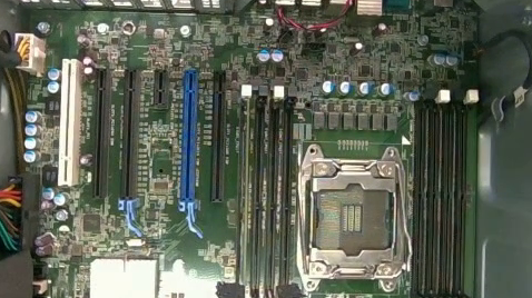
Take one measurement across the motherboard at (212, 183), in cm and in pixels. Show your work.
True span ~ 30.9 cm
Endpoints: (45, 187), (476, 179)
Span in the image = sqrt((476 - 45)**2 + (187 - 179)**2) = 431 px
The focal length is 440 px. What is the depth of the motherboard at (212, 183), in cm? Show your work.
Distance = focal length * true span / span in the image = 440 * 30.9 / 431 = 31.5 cm
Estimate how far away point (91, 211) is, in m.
0.310
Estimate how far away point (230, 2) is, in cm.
29.8
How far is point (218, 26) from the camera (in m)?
0.316
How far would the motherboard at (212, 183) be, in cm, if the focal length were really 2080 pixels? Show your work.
Distance = focal length * true span / span in the image = 2080 * 30.9 / 431 = 149.1 cm
